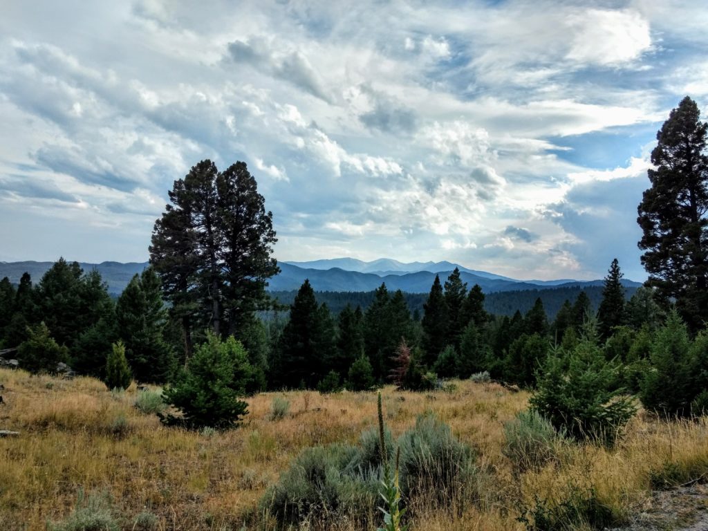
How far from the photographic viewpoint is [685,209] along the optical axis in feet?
65.8

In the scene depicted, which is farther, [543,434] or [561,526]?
[543,434]

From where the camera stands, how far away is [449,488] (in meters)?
4.75

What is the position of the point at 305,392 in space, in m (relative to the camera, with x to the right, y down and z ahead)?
(-2.70, 7.02, 20.50)

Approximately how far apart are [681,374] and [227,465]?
9407 millimetres

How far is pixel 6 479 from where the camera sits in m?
5.06

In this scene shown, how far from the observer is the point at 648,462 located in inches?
176

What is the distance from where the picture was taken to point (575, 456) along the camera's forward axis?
496 centimetres

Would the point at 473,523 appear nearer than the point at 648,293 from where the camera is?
Yes

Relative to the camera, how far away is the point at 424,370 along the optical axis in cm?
2444

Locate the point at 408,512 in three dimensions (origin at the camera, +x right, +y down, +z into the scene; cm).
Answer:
(66, 300, 449)

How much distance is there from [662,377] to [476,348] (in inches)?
1043

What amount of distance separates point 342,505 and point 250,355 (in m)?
39.1

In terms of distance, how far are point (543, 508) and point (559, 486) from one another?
31.6 inches

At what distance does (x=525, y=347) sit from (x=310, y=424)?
15046 mm

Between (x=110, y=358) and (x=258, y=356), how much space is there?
31.4m

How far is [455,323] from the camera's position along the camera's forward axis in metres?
49.2

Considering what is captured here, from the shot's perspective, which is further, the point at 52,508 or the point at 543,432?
the point at 543,432

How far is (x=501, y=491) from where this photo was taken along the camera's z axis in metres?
4.62

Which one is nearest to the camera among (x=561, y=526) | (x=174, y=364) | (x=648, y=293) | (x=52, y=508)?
(x=561, y=526)

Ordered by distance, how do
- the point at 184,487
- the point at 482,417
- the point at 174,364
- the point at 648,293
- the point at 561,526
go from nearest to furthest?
the point at 561,526, the point at 184,487, the point at 482,417, the point at 174,364, the point at 648,293

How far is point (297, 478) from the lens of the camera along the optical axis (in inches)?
193

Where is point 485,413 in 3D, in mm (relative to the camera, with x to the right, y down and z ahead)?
(3599, 4052, 10117)
